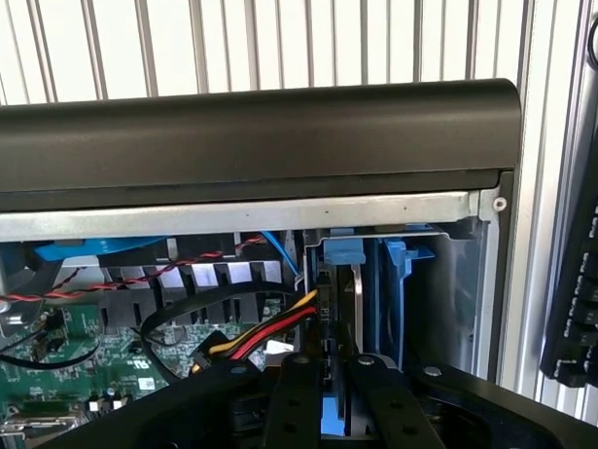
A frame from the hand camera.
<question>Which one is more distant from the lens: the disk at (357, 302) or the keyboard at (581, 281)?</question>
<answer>keyboard</answer>
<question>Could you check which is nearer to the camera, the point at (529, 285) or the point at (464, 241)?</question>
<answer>point at (464, 241)</answer>
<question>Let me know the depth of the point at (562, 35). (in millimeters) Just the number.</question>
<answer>283</answer>
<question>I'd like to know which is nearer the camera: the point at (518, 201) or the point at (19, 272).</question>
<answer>point at (19, 272)</answer>
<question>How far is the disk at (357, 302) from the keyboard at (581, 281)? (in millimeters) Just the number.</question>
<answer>241</answer>
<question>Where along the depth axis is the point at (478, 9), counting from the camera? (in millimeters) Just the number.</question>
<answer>279</answer>
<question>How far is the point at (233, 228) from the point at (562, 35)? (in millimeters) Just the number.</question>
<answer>297</answer>
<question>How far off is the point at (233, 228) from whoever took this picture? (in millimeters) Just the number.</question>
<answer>141</answer>
